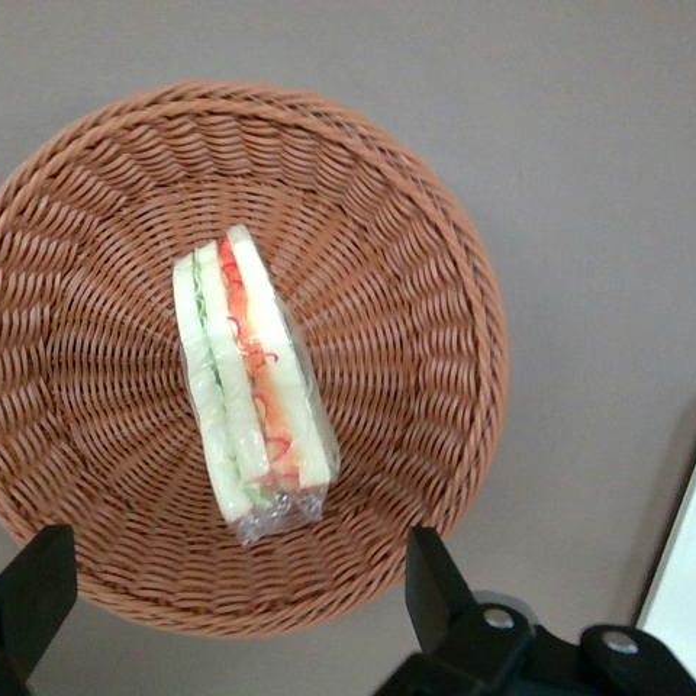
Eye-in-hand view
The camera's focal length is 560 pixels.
Q: how much further forward from the fingertips to the wicker basket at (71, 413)
A: About 0.175m.
Q: I need to line up with the wicker basket. How far sideways?
A: 0.116m left.
